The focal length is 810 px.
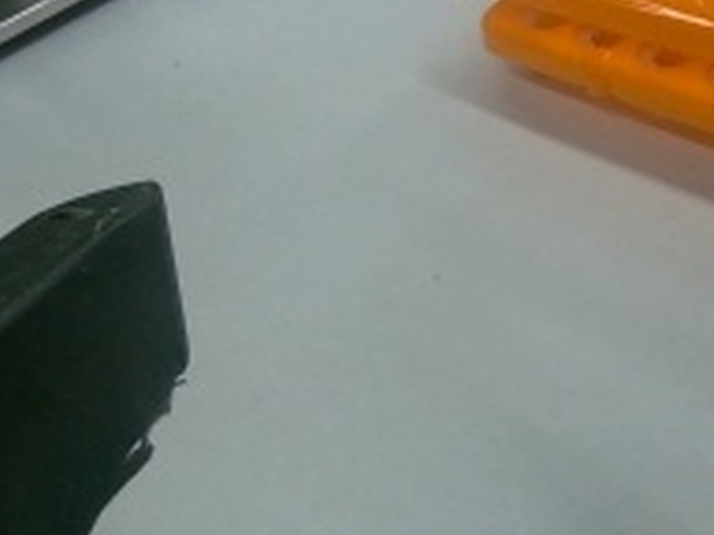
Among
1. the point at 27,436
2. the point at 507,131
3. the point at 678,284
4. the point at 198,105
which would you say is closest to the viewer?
the point at 27,436

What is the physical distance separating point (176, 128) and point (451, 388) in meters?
0.149

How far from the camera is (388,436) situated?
0.186 metres

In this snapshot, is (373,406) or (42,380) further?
(373,406)

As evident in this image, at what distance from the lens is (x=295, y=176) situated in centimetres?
25.6

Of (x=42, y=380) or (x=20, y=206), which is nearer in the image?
(x=42, y=380)

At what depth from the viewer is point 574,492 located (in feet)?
0.539

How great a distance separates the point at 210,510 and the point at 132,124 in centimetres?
15.7

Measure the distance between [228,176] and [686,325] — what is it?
14.8cm

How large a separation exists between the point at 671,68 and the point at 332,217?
4.15 inches

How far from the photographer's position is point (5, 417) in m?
0.069

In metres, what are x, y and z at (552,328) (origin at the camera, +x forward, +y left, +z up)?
(0.193, -0.048, -0.015)

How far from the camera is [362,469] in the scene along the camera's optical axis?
18.2cm

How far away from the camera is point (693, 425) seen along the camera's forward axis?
0.545ft

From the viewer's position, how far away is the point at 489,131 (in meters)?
0.248

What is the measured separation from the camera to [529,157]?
0.236 metres

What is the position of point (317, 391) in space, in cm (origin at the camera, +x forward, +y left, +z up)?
(19.9, 0.8, -2.9)

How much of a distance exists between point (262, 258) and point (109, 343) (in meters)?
0.156

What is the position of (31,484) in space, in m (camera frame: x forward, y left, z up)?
(0.071, 0.025, -0.017)

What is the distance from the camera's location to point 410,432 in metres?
0.185

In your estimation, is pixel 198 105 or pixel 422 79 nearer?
pixel 422 79

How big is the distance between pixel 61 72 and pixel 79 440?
284mm

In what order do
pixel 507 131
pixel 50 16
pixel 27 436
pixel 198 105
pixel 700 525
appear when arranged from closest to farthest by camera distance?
pixel 27 436
pixel 700 525
pixel 507 131
pixel 198 105
pixel 50 16
